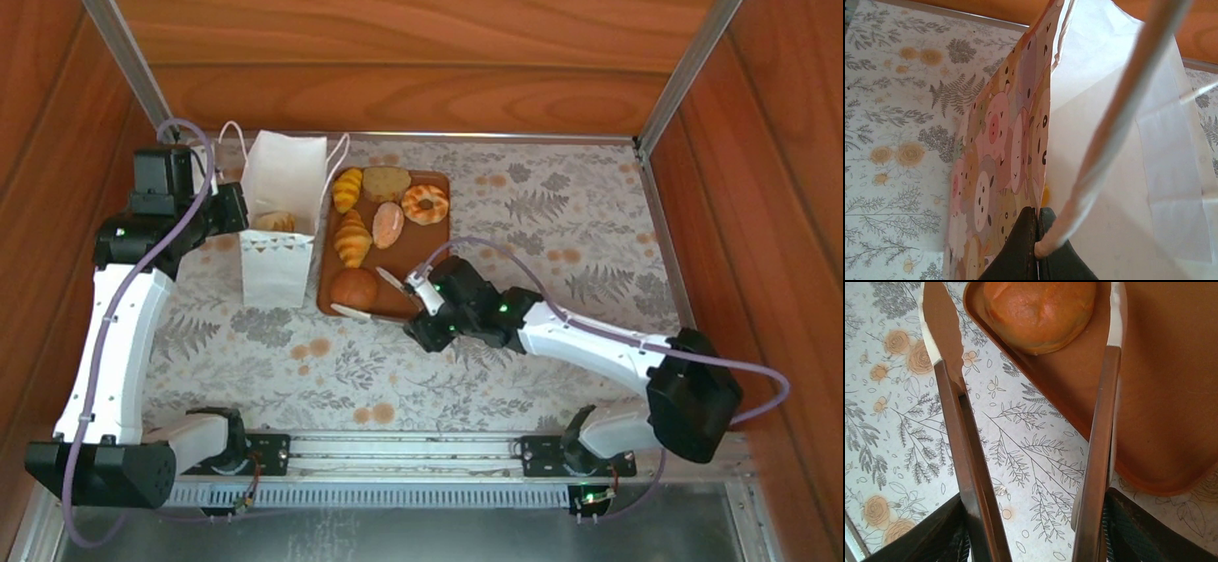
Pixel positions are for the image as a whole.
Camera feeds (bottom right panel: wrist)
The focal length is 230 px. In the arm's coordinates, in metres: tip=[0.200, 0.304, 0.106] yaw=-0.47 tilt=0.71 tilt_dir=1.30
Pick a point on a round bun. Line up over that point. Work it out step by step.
Round bun: at (1040, 308)
Going straight down, the gripper lands at: (1056, 487)
Error right in the picture ~ -0.003 m
Error up in the picture ~ 0.132 m
Picture right, in the arm's axes = (cos(yaw), sin(yaw)) = (cos(-0.47), sin(-0.47)) = (0.892, -0.453)
Picture up, in the arm's axes = (-sin(yaw), cos(yaw)) = (0.453, 0.892)
Move = error right * picture right + error up * picture up = -0.003 * (0.892, -0.453) + 0.132 * (0.453, 0.892) = (0.057, 0.119) m
Target = tip + move = (0.200, 0.304) + (0.057, 0.119) = (0.257, 0.423) m
Length of the move = sqrt(0.057**2 + 0.119**2) = 0.132 m
Lined up to begin with (within 0.02 m)? 0.132 >= 0.02, so no
